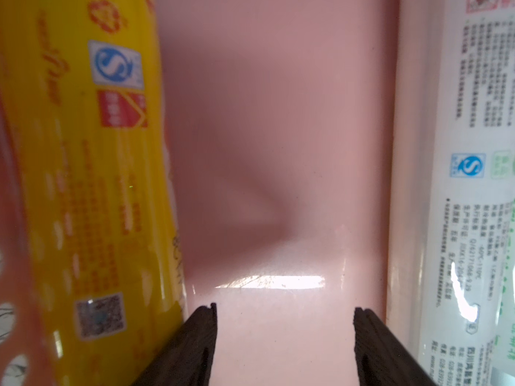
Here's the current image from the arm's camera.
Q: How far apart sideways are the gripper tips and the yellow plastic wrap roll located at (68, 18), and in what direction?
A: 48 millimetres to the left or so.
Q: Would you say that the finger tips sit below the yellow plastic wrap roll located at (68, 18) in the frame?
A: Yes.
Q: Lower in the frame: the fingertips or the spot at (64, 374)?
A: In the frame, the spot at (64, 374) appears lower than the fingertips.
